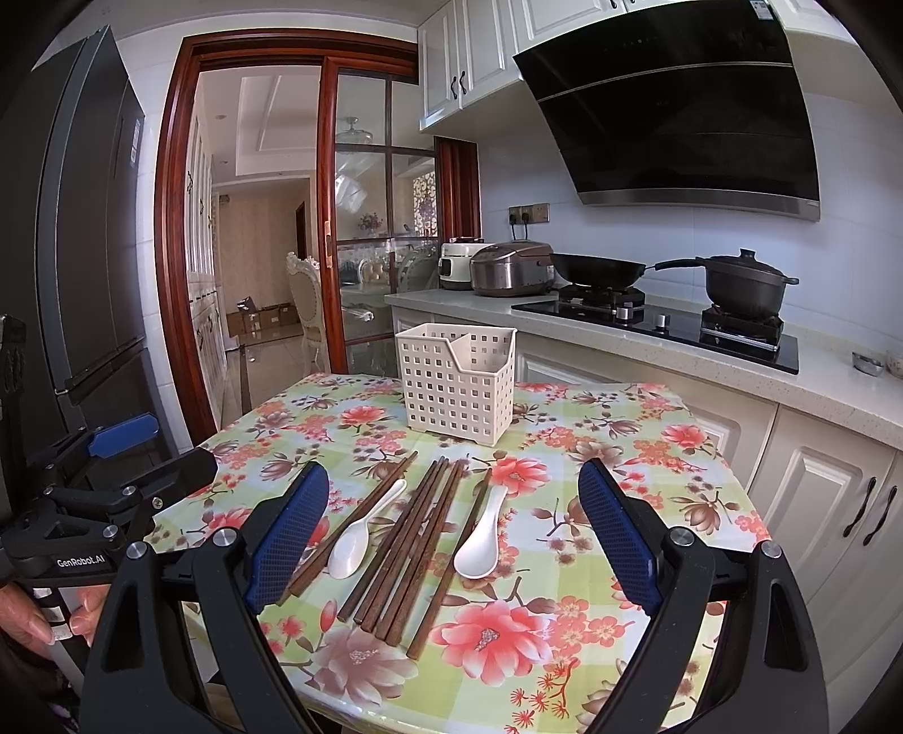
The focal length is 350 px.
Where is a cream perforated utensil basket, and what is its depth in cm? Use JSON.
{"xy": [456, 373], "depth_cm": 45.1}
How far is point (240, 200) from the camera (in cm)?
448.5
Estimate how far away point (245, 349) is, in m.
4.233
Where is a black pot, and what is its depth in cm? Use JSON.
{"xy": [744, 286], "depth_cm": 55.4}
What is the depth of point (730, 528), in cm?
25.6
